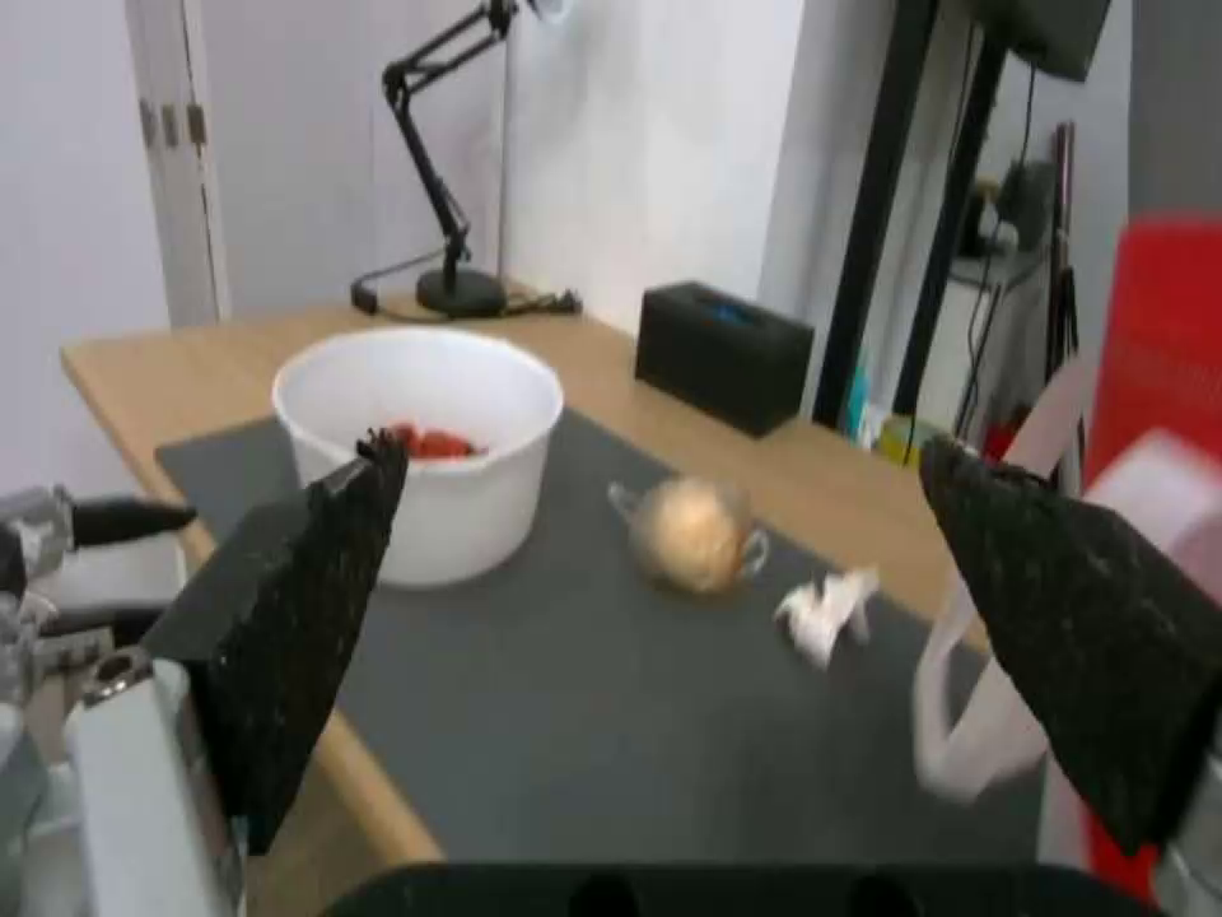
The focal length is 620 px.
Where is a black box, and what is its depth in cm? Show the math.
Position in the image: (723, 354)
Endpoints: (640, 323), (803, 390)
Size in pixels = √((803 - 640)² + (390 - 323)²) = 176 px
Actual size ≈ 23.1 cm
Depth = focal length × actual size / size in pixels = 620 × 23.1 / 176 = 81.4 cm
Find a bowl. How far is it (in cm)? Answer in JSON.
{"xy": [465, 517], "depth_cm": 45.0}
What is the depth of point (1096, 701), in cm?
8.3
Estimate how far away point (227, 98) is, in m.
1.049
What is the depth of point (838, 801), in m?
0.376
